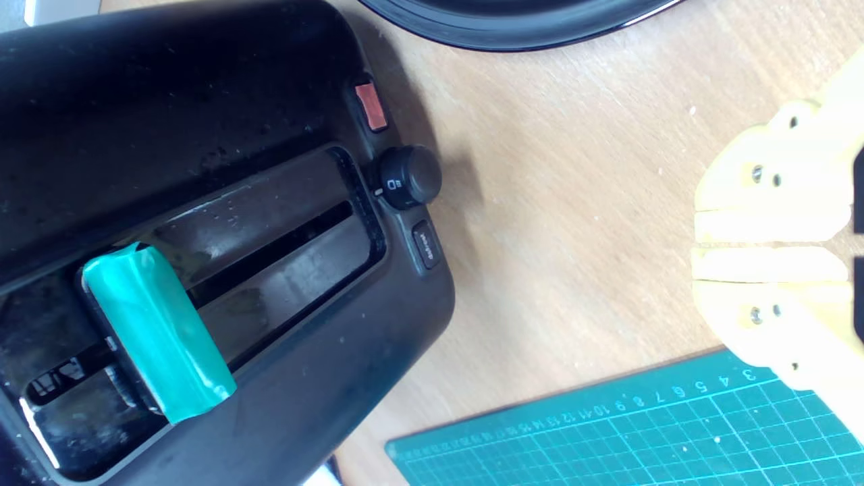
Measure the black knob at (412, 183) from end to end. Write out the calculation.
Physical size ≈ 3.3 cm
Edge pixels: (404, 146), (417, 205)
Size in pixels = √((417 - 404)² + (205 - 146)²) = 60 px
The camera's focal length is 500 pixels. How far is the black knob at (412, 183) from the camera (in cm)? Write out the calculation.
Distance = focal length × physical size / size in pixels = 500 × 3.3 / 60 = 27.5 cm
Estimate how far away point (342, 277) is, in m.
0.251
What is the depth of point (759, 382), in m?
0.280
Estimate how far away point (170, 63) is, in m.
0.196
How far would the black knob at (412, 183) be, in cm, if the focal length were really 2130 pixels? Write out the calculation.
Distance = focal length × physical size / size in pixels = 2130 × 3.3 / 60 = 117.2 cm
